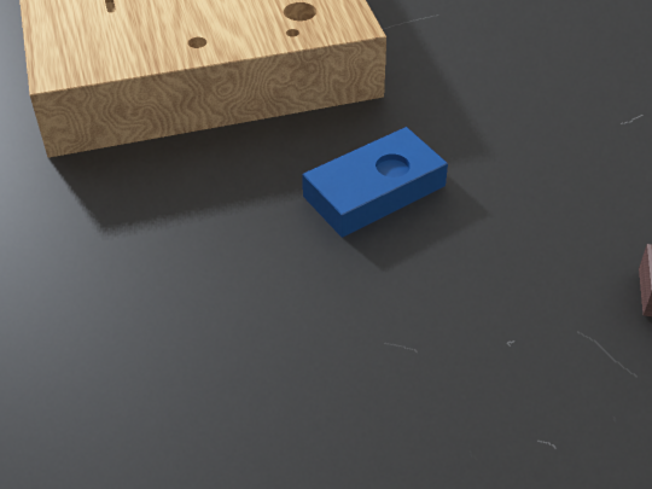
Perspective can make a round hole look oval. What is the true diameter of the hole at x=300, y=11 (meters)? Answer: 0.019
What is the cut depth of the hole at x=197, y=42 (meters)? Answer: 0.006
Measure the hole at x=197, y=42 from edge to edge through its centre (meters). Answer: 0.010
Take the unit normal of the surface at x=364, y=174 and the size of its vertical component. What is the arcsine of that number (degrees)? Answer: 90
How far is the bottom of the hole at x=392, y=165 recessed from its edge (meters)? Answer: 0.004
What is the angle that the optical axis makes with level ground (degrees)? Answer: 47
